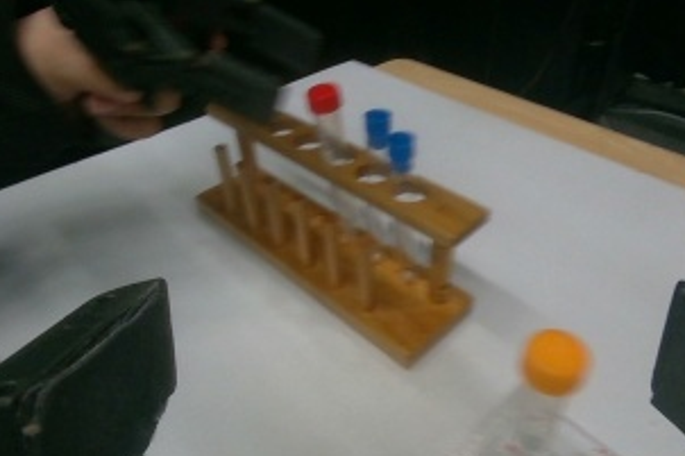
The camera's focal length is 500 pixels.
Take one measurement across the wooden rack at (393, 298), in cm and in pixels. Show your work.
Real size ≈ 20.8 cm
Edges: (223, 181), (471, 298)
Size in the image = √((471 − 223)² + (298 − 181)²) = 274 px
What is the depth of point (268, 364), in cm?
30.9
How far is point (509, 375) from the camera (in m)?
0.299
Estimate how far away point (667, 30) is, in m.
1.894
